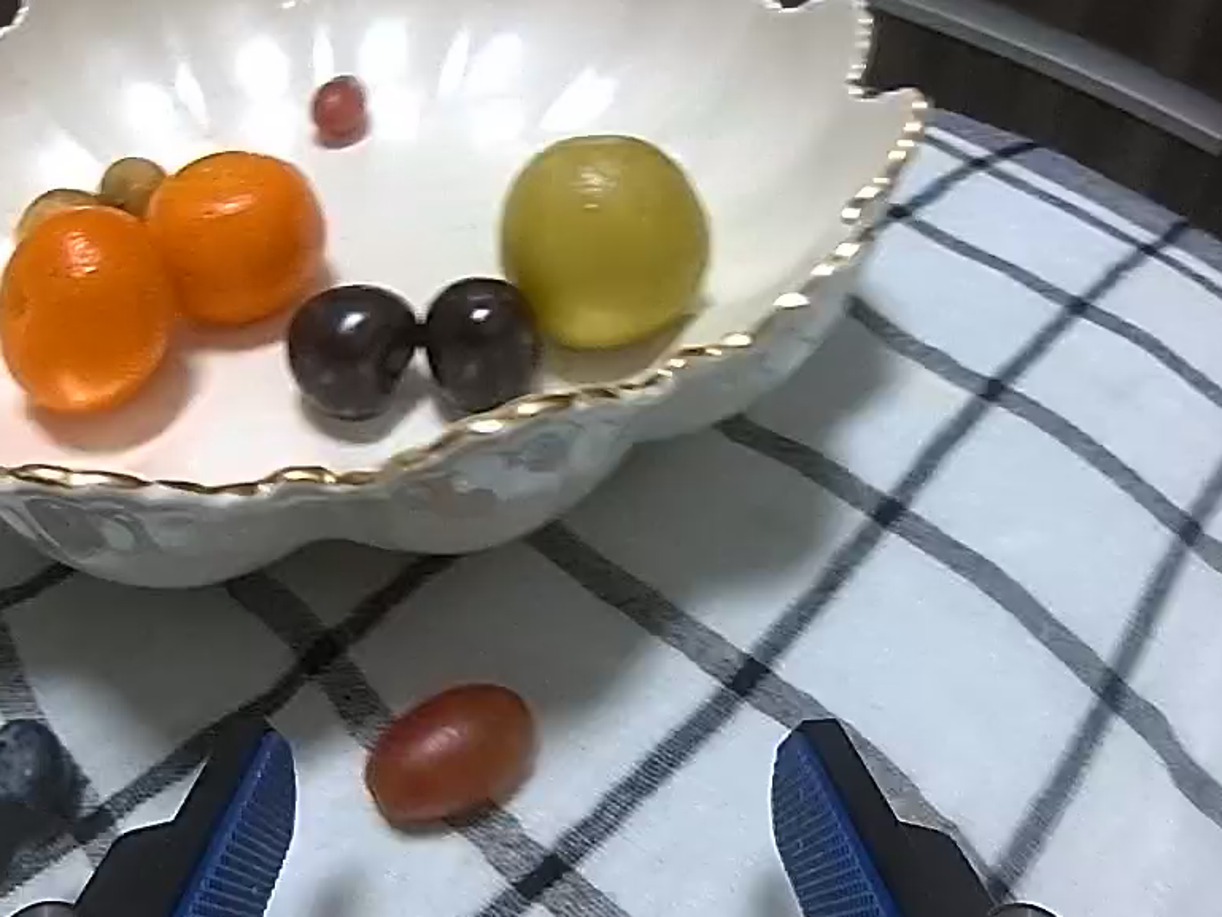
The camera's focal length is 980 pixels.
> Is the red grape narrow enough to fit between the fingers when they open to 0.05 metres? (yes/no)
yes
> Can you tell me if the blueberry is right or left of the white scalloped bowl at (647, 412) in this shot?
left
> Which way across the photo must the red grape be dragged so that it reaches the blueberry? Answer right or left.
left
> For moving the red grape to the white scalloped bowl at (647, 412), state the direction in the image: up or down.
up
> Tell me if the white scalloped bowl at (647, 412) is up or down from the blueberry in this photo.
up
